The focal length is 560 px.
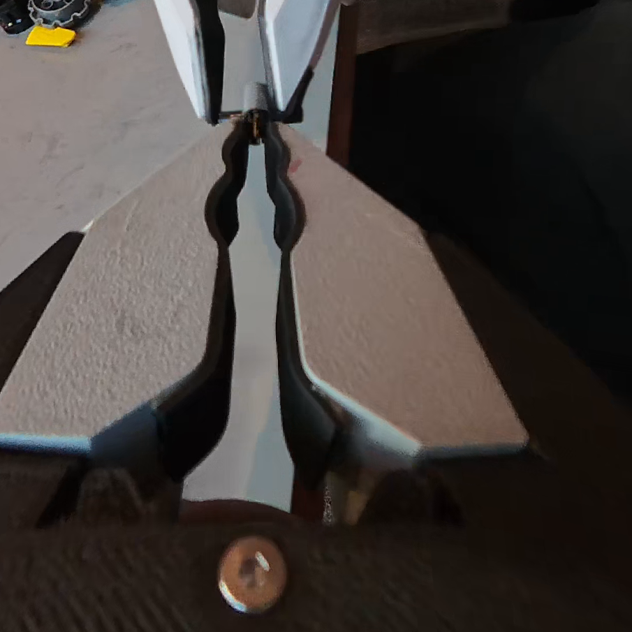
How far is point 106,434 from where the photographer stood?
2.67 inches

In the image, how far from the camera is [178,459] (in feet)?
0.255

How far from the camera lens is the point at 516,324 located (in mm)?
84

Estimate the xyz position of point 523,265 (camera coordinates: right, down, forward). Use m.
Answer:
(0.108, -0.030, 0.312)

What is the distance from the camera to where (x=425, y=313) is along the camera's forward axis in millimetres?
85

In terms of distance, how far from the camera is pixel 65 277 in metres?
0.084

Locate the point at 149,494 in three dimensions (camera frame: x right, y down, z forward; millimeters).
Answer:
(-22, 22, 79)

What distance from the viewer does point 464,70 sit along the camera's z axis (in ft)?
1.075

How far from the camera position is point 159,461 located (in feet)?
0.245

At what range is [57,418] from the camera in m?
0.069

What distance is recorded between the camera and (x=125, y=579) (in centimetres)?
5.5
